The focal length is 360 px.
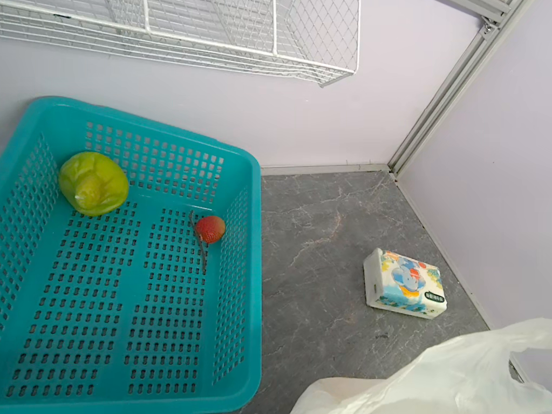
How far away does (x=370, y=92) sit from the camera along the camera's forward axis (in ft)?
2.347

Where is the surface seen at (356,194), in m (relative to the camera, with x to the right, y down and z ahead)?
(0.182, -0.027, 0.789)

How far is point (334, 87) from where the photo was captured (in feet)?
2.236

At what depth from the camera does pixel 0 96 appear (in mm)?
514

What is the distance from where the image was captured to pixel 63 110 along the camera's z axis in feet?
1.730

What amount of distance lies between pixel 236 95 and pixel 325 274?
305 millimetres

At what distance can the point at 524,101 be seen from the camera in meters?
0.646

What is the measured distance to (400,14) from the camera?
60.6 cm

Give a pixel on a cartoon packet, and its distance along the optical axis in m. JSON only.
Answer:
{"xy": [405, 286], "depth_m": 0.583}

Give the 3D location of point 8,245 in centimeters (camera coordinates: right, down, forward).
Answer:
(-26.0, 4.1, 45.1)

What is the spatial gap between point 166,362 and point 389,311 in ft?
1.176

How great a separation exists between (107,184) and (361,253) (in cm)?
41.1

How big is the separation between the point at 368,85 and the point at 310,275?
35.9 centimetres

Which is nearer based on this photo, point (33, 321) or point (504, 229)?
point (33, 321)

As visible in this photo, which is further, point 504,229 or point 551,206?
point 504,229

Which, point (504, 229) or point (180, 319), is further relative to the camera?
point (504, 229)

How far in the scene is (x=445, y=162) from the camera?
808 millimetres

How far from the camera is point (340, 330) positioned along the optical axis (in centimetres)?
56.4
